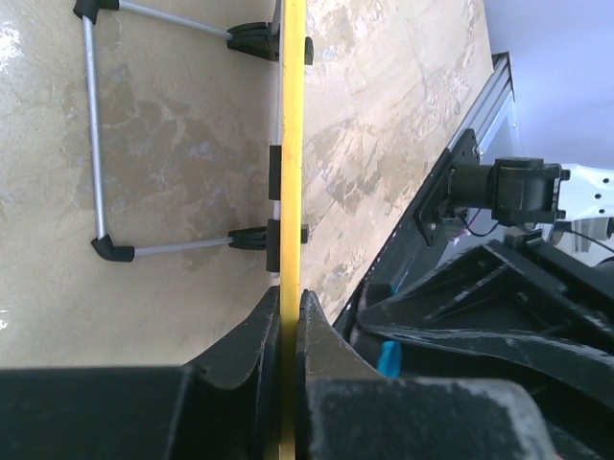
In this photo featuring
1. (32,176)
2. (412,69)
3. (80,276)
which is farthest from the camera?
(412,69)

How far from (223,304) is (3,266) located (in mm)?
147

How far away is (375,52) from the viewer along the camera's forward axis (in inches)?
15.73

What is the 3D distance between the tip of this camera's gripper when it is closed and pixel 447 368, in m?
0.10

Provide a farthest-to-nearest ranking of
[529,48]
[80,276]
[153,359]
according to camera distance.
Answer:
[529,48], [153,359], [80,276]

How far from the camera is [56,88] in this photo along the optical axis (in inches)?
8.01

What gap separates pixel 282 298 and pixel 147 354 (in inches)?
7.96

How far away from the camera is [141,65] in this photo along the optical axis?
0.765 ft

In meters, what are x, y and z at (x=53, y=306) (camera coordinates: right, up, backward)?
(-0.153, -0.043, -0.218)

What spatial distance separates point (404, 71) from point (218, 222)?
0.994 feet

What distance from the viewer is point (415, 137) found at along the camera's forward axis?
487 mm

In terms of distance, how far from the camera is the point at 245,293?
1.050ft

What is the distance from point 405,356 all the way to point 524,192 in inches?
13.56

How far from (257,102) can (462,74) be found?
396 mm

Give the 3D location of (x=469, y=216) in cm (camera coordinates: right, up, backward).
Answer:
(24.9, 2.7, -59.3)

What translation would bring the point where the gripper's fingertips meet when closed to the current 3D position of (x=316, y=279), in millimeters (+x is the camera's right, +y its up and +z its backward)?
(11, -23, -236)

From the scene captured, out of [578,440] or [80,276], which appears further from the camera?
[80,276]

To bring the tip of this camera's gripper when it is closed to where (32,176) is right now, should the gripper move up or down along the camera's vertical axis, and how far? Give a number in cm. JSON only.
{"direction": "up", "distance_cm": 5.5}

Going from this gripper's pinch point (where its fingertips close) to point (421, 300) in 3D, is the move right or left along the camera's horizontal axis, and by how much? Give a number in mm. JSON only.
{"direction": "right", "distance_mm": 65}

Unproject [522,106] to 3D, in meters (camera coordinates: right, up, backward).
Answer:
(0.401, 0.242, -0.711)

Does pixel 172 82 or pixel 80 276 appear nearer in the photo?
pixel 80 276

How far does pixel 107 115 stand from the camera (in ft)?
0.73

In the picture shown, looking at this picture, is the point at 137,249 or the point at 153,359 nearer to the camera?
the point at 137,249

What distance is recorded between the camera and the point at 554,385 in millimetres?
169

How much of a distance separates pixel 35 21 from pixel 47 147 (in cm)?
6.4

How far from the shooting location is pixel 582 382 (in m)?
0.14

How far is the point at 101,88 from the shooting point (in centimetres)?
21.9
